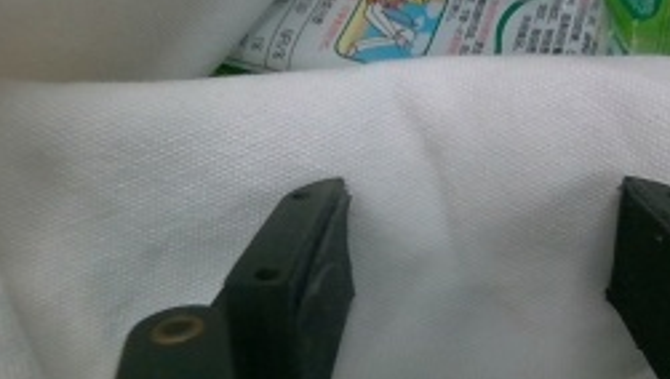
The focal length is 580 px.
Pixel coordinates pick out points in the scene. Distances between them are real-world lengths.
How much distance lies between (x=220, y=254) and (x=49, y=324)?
0.027 metres

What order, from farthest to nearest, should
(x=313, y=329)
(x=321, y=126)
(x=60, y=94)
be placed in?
(x=60, y=94) → (x=321, y=126) → (x=313, y=329)

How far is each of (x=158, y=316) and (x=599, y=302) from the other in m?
0.067

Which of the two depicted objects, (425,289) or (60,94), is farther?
(60,94)

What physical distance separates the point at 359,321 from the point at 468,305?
0.018 m

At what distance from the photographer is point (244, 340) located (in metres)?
0.071

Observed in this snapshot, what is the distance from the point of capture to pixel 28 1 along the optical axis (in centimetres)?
13.4

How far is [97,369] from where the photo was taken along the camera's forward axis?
0.096m

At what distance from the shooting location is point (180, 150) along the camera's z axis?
0.096 metres

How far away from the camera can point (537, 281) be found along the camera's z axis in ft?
0.304

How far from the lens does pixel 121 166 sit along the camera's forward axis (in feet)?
0.318

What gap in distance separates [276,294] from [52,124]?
54mm

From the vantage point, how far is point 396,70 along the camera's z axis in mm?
97

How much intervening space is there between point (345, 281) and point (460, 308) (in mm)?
20

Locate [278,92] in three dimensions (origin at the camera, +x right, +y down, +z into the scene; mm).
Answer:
(-9, -16, 97)

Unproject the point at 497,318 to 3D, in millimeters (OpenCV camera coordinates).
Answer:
(27, 21, 93)

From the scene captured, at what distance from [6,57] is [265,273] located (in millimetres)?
94

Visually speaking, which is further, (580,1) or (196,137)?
(580,1)

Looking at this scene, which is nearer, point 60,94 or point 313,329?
point 313,329

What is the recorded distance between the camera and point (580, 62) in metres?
0.095

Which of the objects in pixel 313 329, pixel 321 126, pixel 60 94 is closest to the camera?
pixel 313 329

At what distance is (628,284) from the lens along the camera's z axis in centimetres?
8.4

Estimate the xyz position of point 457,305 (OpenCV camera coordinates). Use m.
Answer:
(0.020, 0.019, 0.094)
